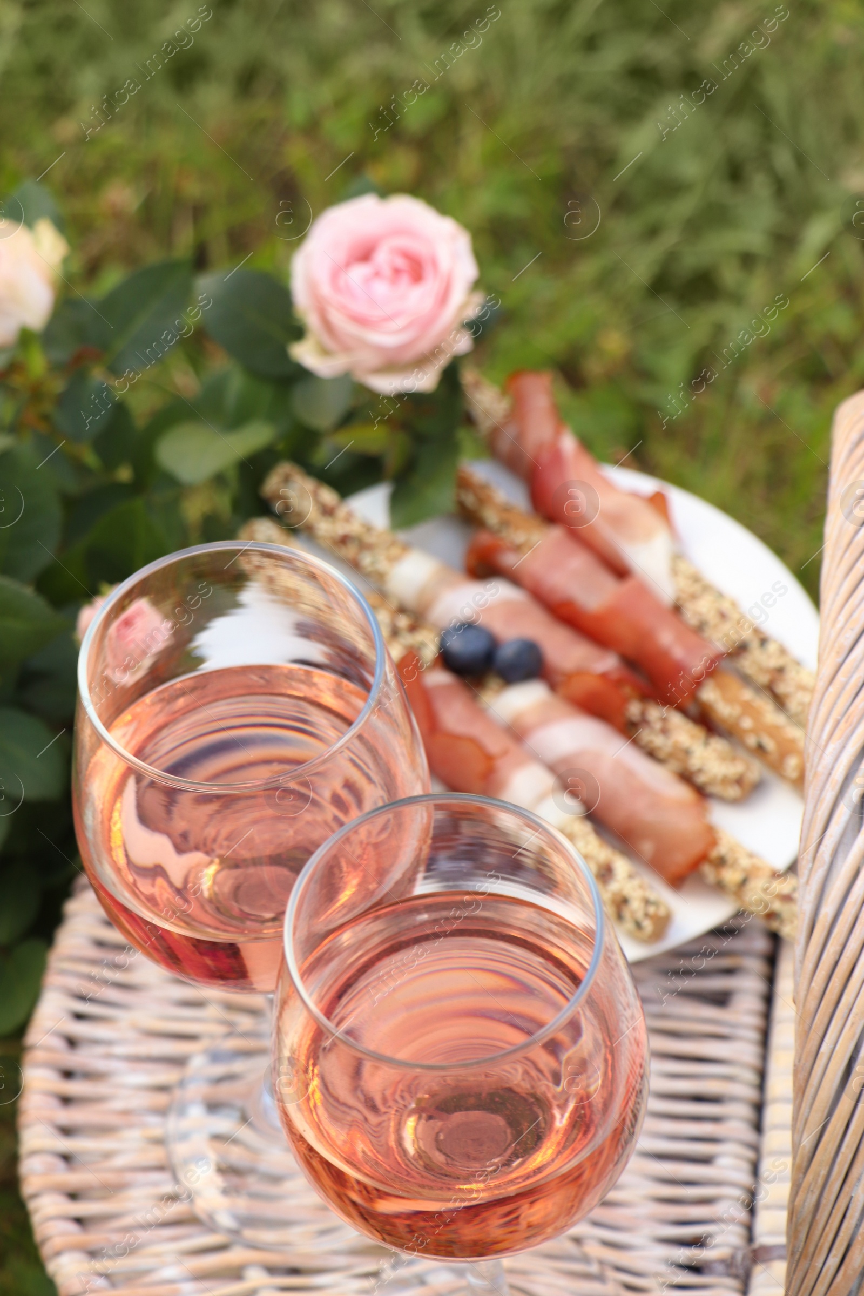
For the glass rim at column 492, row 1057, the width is 0.06m.
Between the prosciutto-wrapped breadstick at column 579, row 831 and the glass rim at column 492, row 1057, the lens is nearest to the glass rim.
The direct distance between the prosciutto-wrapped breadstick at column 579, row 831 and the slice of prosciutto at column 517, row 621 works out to 0.08m.
